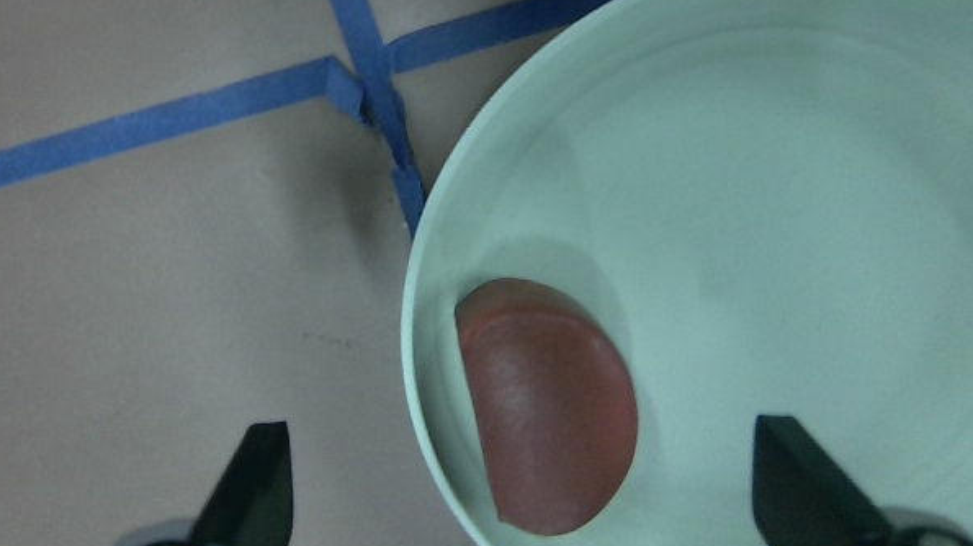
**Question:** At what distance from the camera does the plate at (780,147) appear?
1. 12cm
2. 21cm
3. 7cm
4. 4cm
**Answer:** 2.

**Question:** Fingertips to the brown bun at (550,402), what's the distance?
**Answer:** 2cm

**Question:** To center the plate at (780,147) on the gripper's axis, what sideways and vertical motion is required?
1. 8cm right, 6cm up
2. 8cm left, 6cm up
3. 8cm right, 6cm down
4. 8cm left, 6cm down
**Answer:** 1.

